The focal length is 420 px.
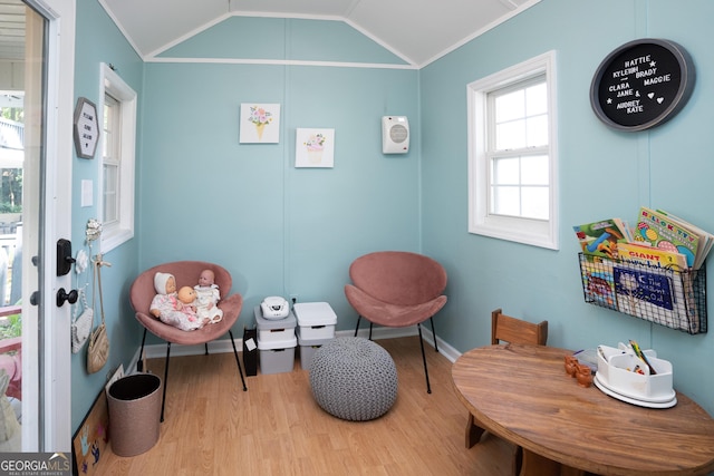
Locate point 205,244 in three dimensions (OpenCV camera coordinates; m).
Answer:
(-1.23, 0.05, 3.39)

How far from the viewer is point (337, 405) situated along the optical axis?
2387 millimetres

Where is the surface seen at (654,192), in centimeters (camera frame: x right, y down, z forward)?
(125, -19, 176)

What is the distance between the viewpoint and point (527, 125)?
269 cm

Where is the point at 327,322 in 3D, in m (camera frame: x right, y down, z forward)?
(-0.22, 0.64, 3.13)

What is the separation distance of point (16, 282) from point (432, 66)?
3194mm

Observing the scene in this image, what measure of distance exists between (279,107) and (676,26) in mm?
2605

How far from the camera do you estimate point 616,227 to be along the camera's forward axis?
182 centimetres

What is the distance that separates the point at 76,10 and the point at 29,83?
628mm

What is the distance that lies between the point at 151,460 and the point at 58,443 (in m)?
0.60

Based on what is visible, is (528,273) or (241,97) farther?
(241,97)

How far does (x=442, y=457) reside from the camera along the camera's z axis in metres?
2.09

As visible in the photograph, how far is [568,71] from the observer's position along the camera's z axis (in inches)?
85.7

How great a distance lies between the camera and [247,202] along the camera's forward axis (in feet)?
11.3

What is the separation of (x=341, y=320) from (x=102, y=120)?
7.64ft

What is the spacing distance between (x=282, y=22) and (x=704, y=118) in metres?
2.99

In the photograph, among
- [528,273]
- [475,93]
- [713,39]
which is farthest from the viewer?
[475,93]

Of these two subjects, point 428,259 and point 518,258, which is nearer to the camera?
point 518,258

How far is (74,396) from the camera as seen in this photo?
1.86 m

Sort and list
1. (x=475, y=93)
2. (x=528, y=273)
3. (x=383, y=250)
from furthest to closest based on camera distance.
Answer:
(x=383, y=250) > (x=475, y=93) > (x=528, y=273)

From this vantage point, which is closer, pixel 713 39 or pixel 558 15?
pixel 713 39

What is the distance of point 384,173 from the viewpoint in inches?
145

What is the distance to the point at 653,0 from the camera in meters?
1.73
